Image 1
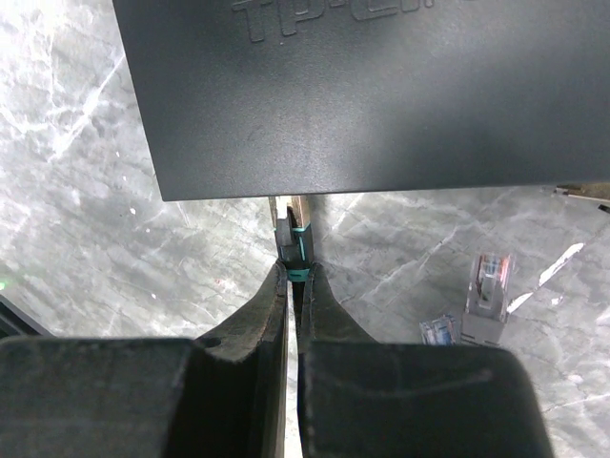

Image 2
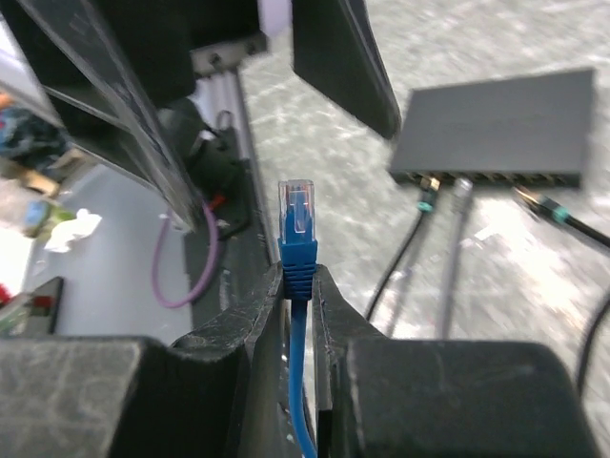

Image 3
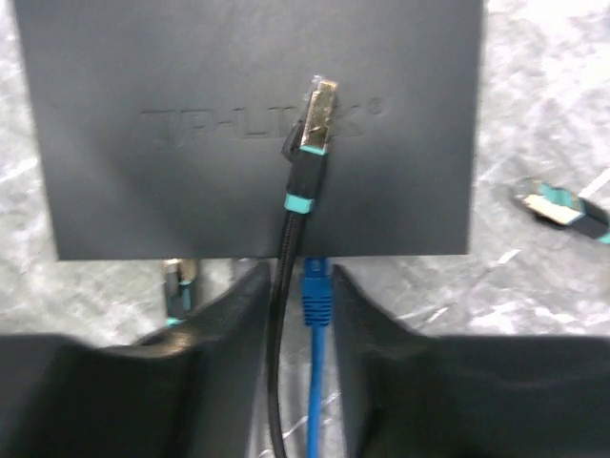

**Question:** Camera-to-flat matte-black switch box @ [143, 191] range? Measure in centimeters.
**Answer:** 13.7

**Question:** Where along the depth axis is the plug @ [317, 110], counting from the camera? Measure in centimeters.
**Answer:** 12.9

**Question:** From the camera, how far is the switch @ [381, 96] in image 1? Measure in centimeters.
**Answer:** 9.6

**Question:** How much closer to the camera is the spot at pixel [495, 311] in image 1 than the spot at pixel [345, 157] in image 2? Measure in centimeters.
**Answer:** 30.4

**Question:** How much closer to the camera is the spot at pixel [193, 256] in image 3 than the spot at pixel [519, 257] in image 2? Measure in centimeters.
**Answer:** 15.0

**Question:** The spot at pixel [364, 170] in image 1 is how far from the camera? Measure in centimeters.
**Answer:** 10.4

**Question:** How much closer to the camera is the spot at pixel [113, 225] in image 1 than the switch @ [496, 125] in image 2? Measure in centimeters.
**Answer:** 14.5

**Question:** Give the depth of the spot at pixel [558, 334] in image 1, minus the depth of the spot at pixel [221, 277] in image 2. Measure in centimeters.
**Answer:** -32.4

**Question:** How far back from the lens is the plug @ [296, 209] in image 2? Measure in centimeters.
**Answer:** 12.9

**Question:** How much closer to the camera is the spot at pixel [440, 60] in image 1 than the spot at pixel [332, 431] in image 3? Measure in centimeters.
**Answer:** 9.7

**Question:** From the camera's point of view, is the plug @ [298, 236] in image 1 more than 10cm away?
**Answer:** yes

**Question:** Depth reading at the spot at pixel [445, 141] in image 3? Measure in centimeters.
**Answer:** 13.1

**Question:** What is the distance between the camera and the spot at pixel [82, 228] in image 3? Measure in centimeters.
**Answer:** 14.1

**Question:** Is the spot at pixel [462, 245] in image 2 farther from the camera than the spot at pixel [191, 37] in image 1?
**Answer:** yes

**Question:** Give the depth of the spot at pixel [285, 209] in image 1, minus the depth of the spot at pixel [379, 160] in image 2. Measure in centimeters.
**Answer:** -27.6

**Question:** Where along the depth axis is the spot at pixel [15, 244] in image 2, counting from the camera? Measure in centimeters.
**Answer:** 82.4

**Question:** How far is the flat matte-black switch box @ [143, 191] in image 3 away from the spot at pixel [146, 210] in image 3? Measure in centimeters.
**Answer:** 0.7

